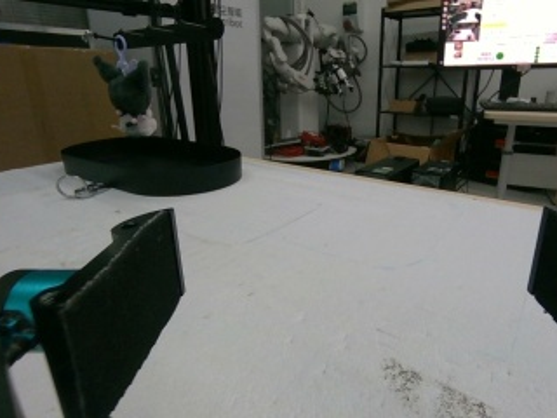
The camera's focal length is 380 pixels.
How much greater is the camera distance to the point at column 500, row 44 than to the point at column 208, row 223? Give it in inches. A rough figure will do.
=> 44 in.
Tell me which of the point at column 540, row 331 and the point at column 556, row 175 sits nearer to the lens.
=> The point at column 540, row 331.
Which of these is closer to the viewer: the point at column 289, row 187 or the point at column 348, row 314?
=> The point at column 348, row 314.
Tell me the distance from the viewpoint to the point at column 467, row 291. Give it in inches. A rough figure will do.
=> 9 in.
